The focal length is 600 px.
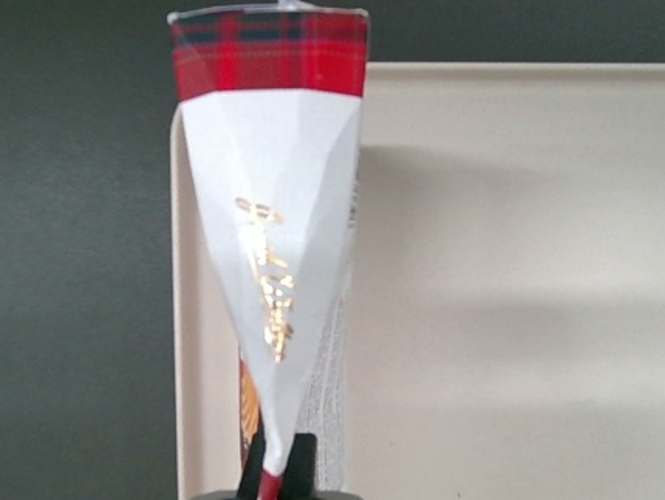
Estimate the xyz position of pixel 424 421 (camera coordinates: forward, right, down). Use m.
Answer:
(0.286, 0.044, 0.083)

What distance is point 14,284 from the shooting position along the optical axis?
0.921 ft

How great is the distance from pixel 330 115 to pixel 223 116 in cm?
2.3

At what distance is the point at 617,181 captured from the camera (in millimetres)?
287

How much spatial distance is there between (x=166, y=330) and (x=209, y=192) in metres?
0.172

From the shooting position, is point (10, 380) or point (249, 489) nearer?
point (249, 489)

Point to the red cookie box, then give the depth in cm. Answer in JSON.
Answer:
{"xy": [272, 229], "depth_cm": 12.4}

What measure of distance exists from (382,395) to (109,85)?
0.638 feet

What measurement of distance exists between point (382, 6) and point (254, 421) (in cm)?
21.6

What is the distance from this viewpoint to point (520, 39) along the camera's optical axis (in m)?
0.285

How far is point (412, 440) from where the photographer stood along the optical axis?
11.28 inches

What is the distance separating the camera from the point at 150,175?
0.281 meters

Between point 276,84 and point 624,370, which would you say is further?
point 624,370

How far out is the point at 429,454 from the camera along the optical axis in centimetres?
28.7

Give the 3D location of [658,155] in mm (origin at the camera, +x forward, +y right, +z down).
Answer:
(287, 154, -45)

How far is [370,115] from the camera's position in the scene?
0.281 m

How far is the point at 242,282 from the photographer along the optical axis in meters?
0.125
